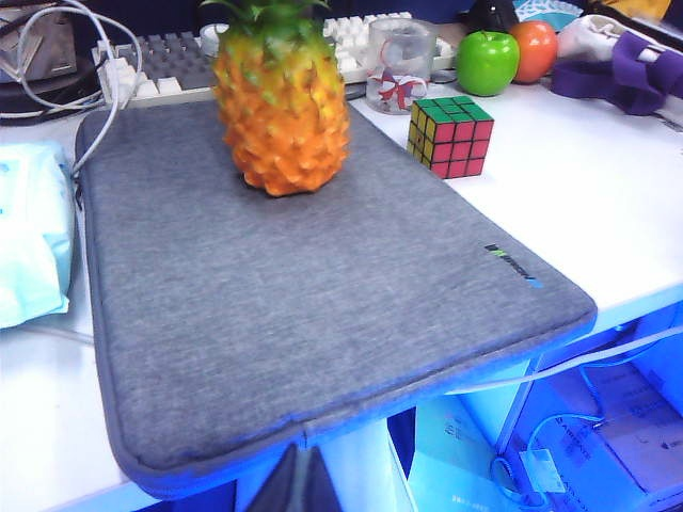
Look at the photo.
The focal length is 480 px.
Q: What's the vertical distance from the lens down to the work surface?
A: 22.4 centimeters
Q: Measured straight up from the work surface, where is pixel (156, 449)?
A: 3.4 centimeters
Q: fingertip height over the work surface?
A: 13.5 centimeters
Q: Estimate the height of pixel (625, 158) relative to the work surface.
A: 0.0 centimeters
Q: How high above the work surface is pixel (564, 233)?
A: 0.0 centimeters
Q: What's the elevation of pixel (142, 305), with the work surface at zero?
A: 2.9 centimeters
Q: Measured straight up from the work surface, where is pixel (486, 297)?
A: 3.2 centimeters
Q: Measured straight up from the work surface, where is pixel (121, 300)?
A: 2.9 centimeters
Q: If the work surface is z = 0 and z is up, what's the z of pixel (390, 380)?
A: 3.1 centimeters
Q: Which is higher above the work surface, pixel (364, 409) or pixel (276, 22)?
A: pixel (276, 22)
